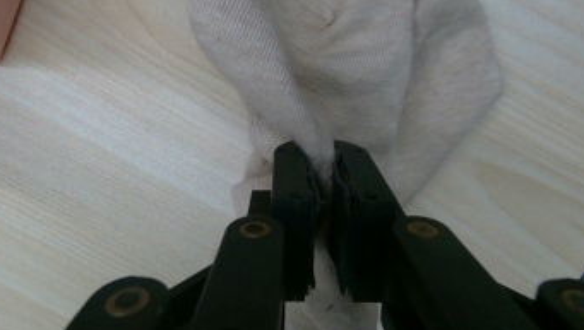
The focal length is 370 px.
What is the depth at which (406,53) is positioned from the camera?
4.33 inches

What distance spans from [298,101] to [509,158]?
96 millimetres

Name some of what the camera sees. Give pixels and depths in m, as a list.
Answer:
- beige cloth sock [351,38]: 0.109 m

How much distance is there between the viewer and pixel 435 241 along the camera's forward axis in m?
0.068

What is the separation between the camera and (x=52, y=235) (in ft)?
0.535

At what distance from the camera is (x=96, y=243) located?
162mm

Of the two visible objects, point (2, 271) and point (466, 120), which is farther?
point (2, 271)

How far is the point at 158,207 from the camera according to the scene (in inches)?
6.18

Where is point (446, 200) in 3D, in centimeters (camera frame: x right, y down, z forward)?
(6.1, 1.4, 14.9)

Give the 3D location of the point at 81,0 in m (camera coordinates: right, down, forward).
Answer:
(-0.083, -0.065, 0.142)

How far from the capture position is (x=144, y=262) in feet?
0.533

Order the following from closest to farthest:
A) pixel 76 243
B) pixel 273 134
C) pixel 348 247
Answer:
pixel 348 247 → pixel 273 134 → pixel 76 243

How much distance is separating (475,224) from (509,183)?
0.021m

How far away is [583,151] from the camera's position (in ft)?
0.464

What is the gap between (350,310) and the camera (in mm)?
101

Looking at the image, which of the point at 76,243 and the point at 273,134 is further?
the point at 76,243

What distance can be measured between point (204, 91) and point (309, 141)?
67 millimetres

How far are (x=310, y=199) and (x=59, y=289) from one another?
5.87 inches
